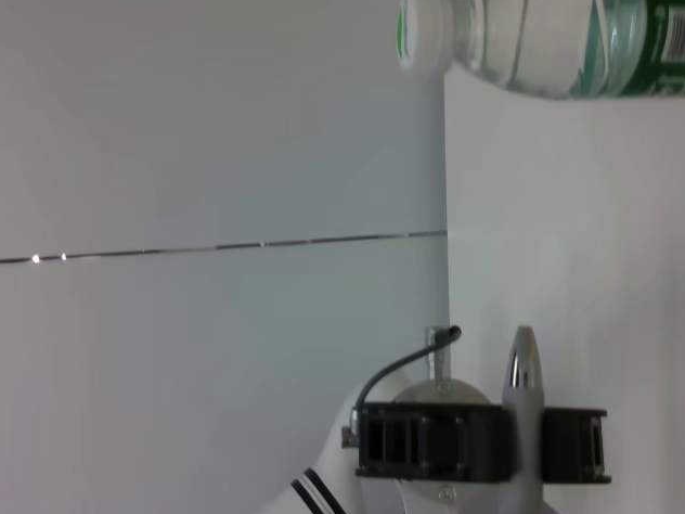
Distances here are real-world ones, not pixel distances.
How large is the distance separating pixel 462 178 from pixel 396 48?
175 millimetres

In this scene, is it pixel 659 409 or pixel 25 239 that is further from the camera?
pixel 25 239

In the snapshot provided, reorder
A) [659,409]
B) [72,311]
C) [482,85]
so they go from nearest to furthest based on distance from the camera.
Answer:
[659,409], [482,85], [72,311]

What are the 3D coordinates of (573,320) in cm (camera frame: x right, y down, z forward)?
(17.7, 4.9, 50.2)

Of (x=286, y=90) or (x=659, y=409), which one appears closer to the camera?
(x=659, y=409)

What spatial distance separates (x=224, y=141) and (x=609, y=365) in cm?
47.3

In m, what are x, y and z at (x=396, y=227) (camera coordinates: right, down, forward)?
(0.065, -0.036, 0.789)

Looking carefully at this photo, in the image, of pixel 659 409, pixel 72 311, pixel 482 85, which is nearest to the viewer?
pixel 659 409

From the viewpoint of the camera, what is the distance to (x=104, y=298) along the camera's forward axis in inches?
28.96

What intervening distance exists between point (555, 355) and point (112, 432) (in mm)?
498

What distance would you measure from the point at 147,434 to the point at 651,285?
57.3 centimetres

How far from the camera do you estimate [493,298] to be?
0.66 m

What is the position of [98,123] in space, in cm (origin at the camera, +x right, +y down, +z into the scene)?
(-26.2, -14.4, 71.6)

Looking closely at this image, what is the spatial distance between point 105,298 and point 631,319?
1.788ft

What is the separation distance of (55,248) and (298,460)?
14.49 inches

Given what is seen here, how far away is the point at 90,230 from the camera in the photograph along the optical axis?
2.384 feet

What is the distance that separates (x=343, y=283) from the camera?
783 mm

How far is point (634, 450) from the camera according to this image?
436 millimetres

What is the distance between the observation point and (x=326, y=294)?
781 millimetres

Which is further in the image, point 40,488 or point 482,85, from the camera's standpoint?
point 40,488

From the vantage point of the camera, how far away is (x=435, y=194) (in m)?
0.79

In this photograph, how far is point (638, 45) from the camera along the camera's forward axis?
275mm

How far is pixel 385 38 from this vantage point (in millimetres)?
760
